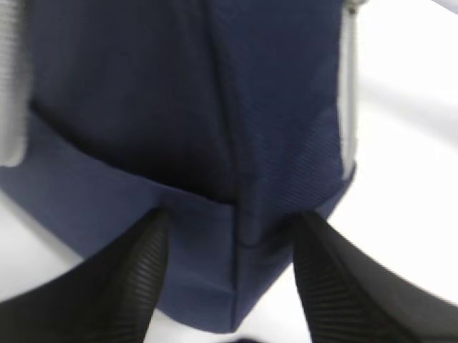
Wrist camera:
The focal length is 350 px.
> From the jaws, how far left or right is the bag @ <260, 81> in m? Positive means right.
0.006
